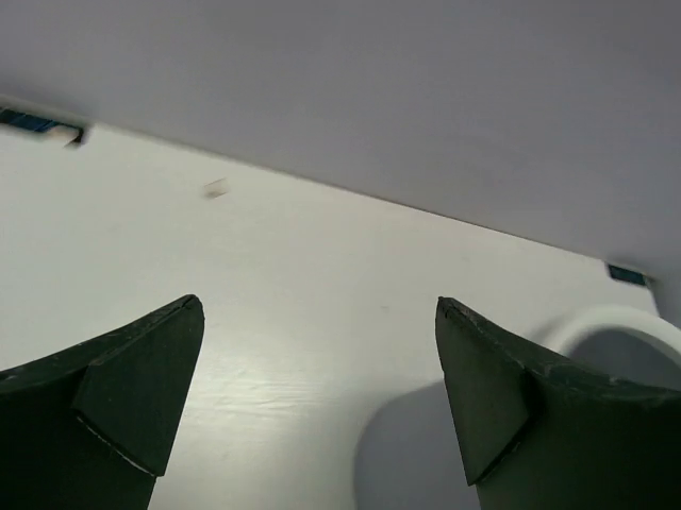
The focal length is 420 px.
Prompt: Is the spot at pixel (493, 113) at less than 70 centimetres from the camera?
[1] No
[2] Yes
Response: 2

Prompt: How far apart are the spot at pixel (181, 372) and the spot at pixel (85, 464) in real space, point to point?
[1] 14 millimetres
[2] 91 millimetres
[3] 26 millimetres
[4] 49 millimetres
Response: 4

